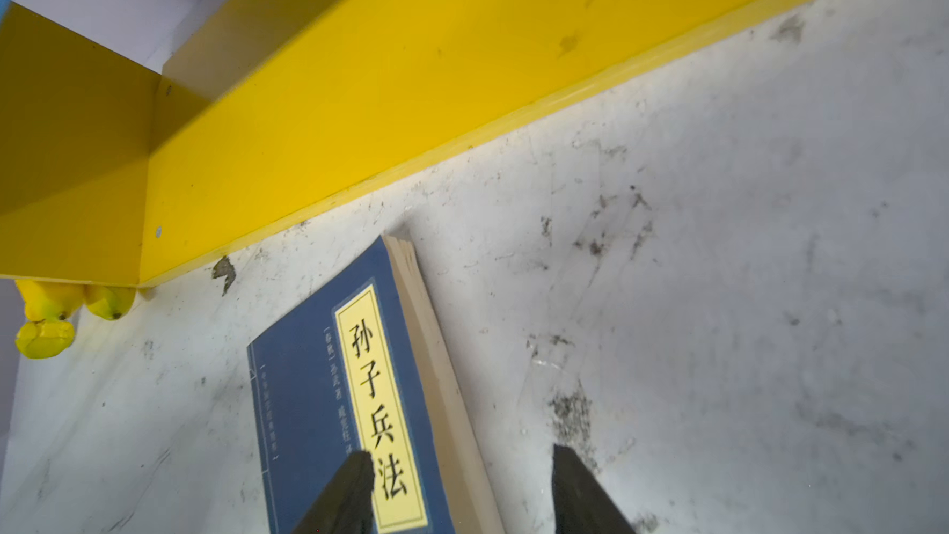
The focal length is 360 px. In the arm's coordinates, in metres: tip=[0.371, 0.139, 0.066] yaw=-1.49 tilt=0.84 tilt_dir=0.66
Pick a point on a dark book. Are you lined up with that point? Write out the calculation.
Dark book: at (353, 376)
Going straight down, the gripper lands at: (530, 430)
Error right in the image ≈ -0.079 m
Error up in the image ≈ 0.016 m
Image right, in the arm's axes = (cos(yaw), sin(yaw)) = (cos(-1.49), sin(-1.49)) = (0.081, -0.997)
Image up, in the arm's axes = (-sin(yaw), cos(yaw)) = (0.997, 0.081)
Move = error right × image right + error up × image up = -0.079 × (0.081, -0.997) + 0.016 × (0.997, 0.081) = (0.010, 0.080) m
Target = tip + move = (0.371, 0.139) + (0.010, 0.080) = (0.381, 0.219) m
Distance to move = √(0.010² + 0.080²) = 0.081 m
Lined up (within 0.02 m)? 0.081 ≥ 0.02, so no
